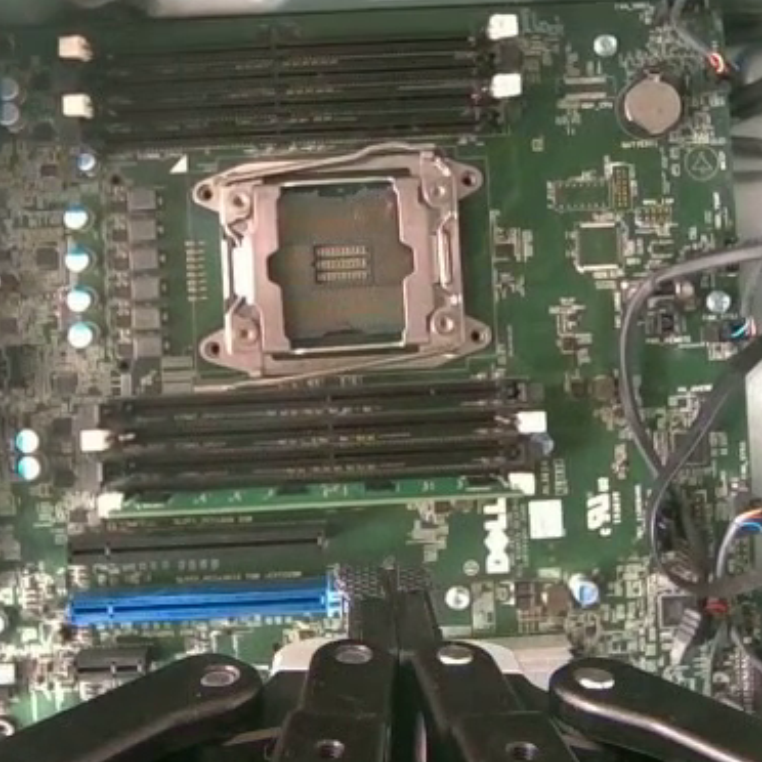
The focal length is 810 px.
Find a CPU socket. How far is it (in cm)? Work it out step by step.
Pixel: (343, 279)
Opposite edges: (225, 268), (460, 253)
Span in the image = sqrt((460 - 225)^2 + (268 - 253)^2) = 235 px
Real span: about 8.3 cm
Distance = focal length * real span / span in the image = 810 * 8.3 / 235 = 28.6 cm
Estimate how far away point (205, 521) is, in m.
0.287
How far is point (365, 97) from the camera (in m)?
0.290
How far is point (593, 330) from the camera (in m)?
0.291
